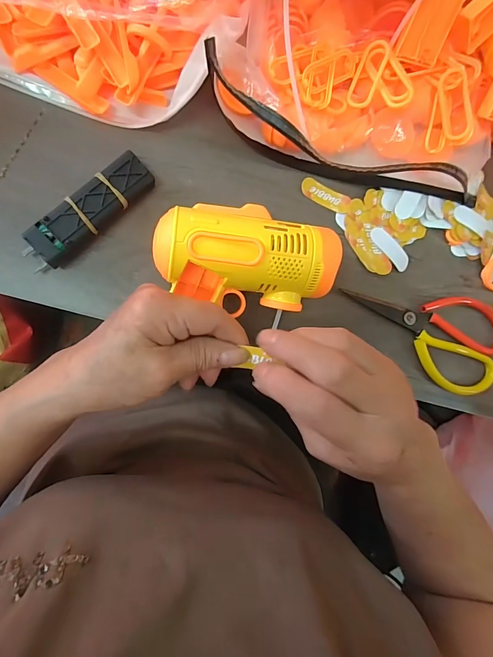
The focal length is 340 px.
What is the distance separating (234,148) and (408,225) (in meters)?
0.179

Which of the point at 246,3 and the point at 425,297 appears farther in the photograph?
the point at 425,297

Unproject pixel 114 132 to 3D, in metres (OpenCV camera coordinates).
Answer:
(-0.112, -0.165, 0.270)

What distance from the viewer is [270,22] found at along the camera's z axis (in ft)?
0.875

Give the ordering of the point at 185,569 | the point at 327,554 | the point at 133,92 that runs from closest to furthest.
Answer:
1. the point at 185,569
2. the point at 327,554
3. the point at 133,92

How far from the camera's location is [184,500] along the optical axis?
0.215 metres

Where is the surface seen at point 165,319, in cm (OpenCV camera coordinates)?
(-4.5, -0.5, 18.0)

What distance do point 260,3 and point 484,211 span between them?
0.901ft

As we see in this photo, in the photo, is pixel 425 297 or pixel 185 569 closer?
pixel 185 569

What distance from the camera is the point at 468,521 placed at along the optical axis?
264mm

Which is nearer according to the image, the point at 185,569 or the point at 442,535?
the point at 185,569

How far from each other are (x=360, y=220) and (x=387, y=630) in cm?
29.5

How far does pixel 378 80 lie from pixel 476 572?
14.96 inches

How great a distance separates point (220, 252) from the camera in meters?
0.245

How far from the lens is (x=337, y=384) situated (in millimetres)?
170

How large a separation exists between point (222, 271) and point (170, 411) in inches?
6.42

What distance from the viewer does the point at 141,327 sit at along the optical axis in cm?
17.5

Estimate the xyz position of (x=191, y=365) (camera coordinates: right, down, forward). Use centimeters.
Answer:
(-3.3, 2.1, 19.6)

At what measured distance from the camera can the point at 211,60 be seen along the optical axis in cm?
23.7

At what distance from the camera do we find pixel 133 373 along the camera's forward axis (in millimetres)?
177

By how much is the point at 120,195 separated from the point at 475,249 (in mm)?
336

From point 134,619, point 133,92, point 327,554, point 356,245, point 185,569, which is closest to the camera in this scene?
point 134,619

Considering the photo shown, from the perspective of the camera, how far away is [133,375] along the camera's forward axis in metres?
0.177
